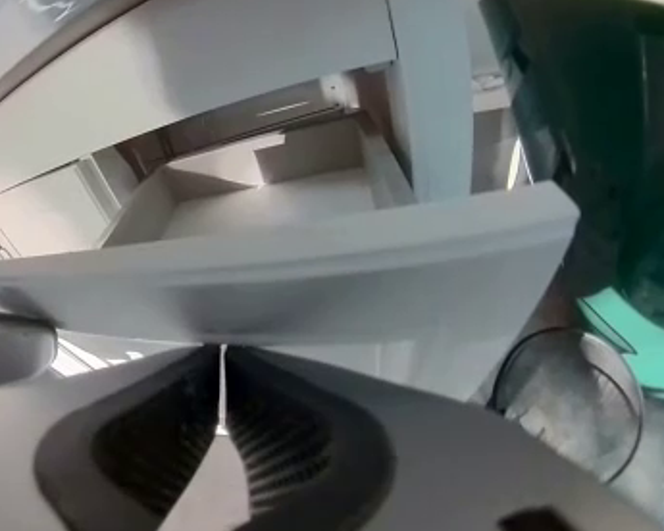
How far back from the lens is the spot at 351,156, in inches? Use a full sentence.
The spot at 351,156 sits 11.3 inches from the camera.
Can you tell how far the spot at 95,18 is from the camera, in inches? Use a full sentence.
Measured from the camera, the spot at 95,18 is 3.7 inches away.
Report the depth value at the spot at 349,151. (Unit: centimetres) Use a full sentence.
The range from the camera to the spot at 349,151 is 28.2 centimetres.
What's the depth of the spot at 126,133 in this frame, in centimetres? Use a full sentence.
The range from the camera to the spot at 126,133 is 16.9 centimetres.
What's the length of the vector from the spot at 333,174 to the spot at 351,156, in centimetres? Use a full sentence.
The estimated distance from the spot at 351,156 to the spot at 333,174 is 2.5 centimetres.
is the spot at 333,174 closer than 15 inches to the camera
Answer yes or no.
yes
